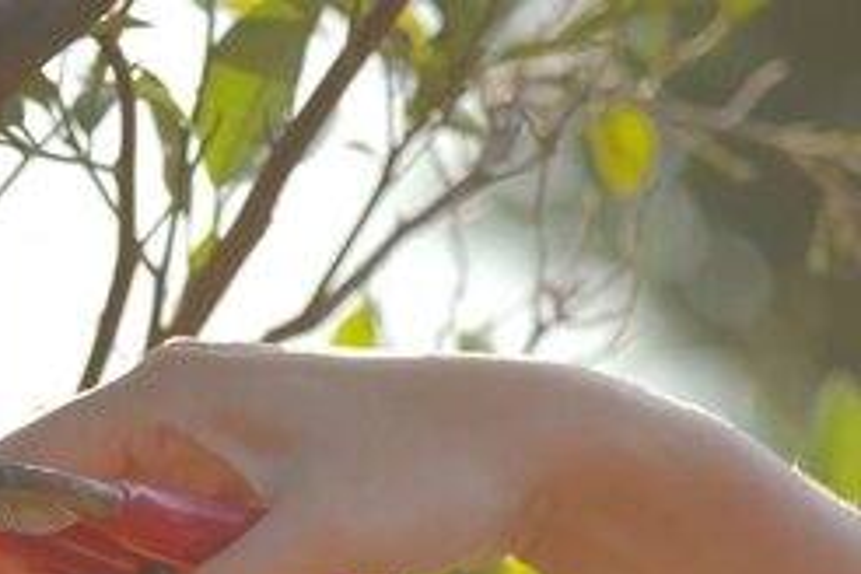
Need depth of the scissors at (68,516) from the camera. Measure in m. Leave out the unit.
1.393
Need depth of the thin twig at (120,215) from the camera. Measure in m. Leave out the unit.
1.498
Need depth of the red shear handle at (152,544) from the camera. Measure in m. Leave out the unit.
1.398
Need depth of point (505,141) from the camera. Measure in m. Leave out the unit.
1.697
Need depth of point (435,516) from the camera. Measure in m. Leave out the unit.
1.421
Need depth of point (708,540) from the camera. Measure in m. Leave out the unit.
1.506
